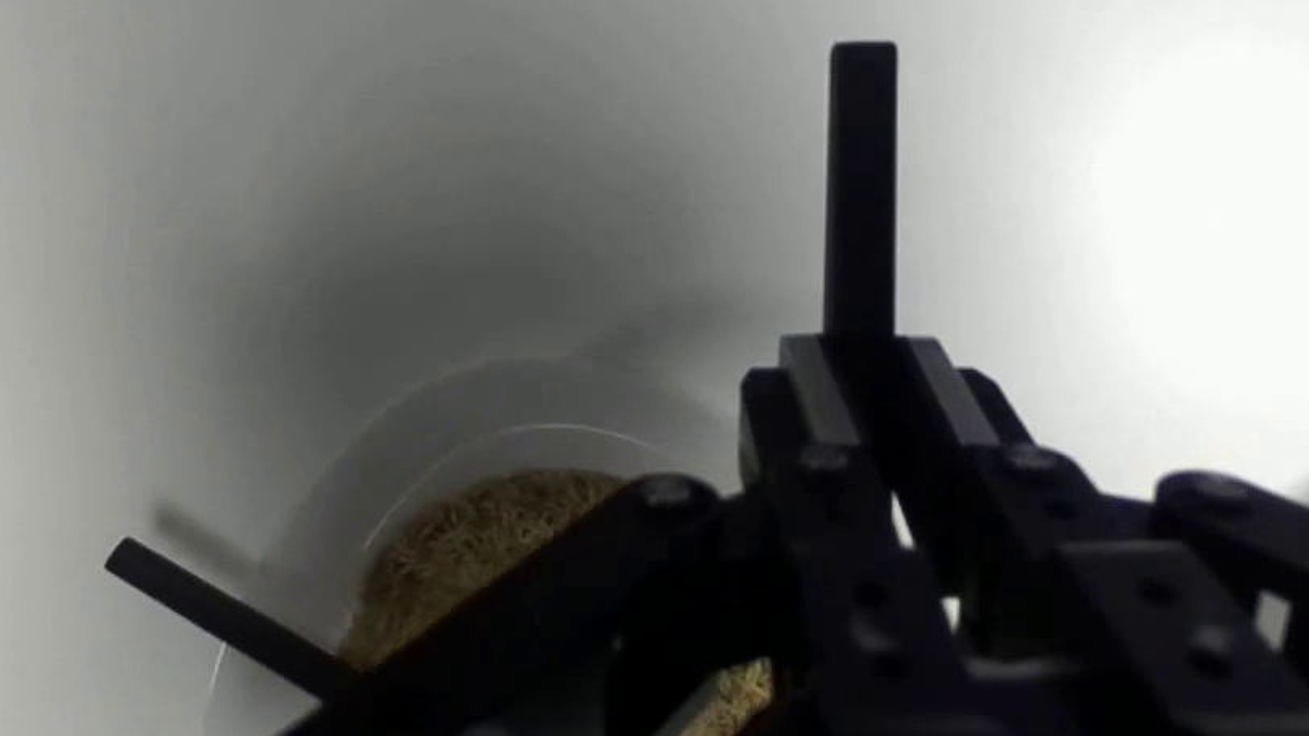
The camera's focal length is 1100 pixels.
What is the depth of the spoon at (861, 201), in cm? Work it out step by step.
Physical size: about 4.4 cm
Edges: (859, 334), (864, 42)
Apparent size = sqrt((864 - 859)^2 + (334 - 42)^2) = 292 px
Depth = focal length * physical size / apparent size = 1100 * 4.4 / 292 = 16.6 cm
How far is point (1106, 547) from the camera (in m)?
0.10
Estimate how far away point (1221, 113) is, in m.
0.32
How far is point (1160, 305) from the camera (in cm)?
32.8
